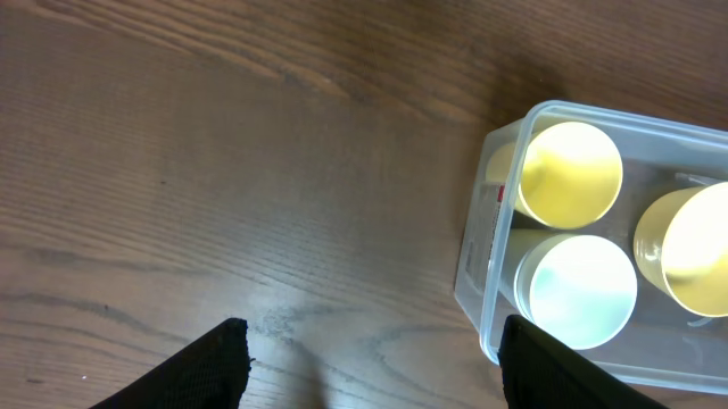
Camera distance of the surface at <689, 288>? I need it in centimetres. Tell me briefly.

The surface at <689, 288> lies at roughly 33.4 cm from the camera.

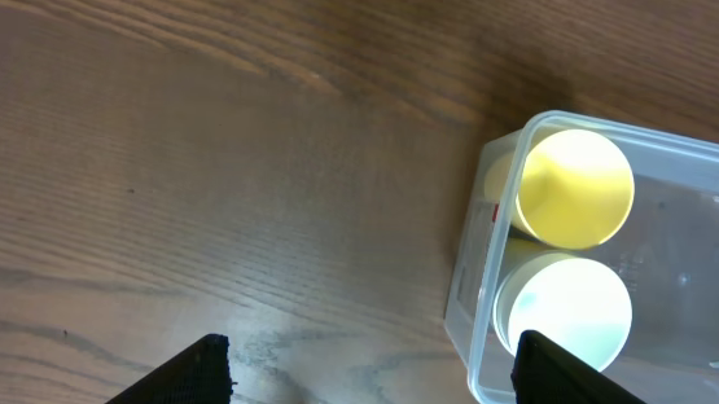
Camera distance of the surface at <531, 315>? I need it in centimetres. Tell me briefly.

The surface at <531, 315> lies at roughly 24.4 cm from the camera.

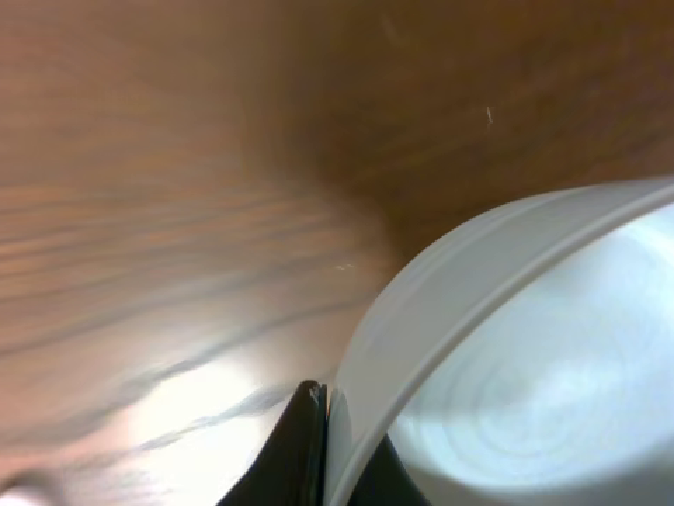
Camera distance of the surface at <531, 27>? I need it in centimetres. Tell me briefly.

The surface at <531, 27> lies at roughly 13.6 cm from the camera.

